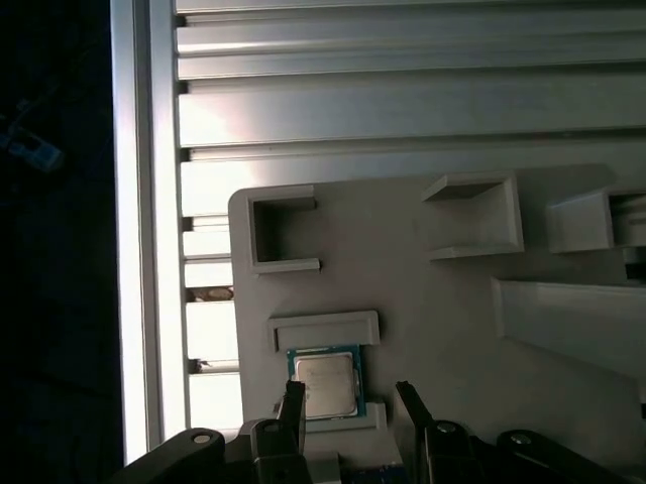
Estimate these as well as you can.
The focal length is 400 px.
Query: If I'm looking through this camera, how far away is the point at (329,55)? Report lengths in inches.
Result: Approx. 9.1 in.
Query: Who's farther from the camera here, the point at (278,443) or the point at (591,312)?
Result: The point at (591,312).
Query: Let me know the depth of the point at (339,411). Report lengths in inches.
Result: Approx. 8.0 in.
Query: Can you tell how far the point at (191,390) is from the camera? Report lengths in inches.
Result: Approx. 8.7 in.
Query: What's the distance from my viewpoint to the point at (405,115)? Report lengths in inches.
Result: Approx. 9.1 in.
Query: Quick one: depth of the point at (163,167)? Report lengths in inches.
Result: Approx. 8.9 in.
